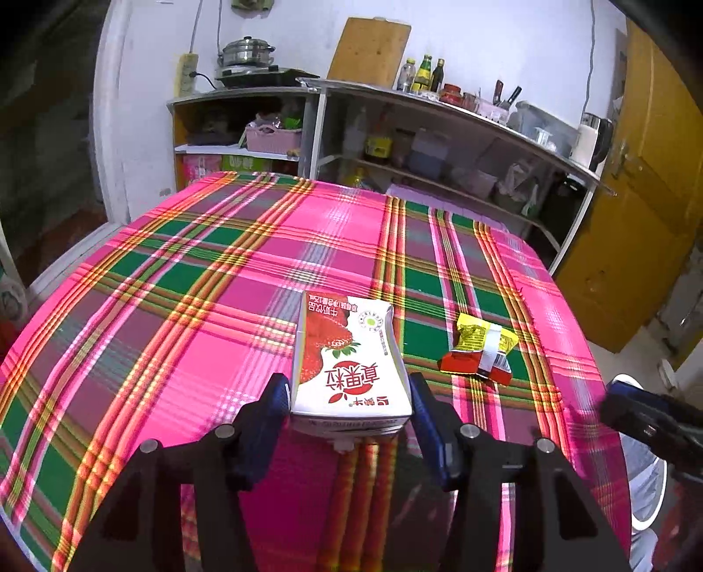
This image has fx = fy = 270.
To grasp the strawberry milk carton, what opening width is needed?
Answer:
Probably around 4.9 centimetres.
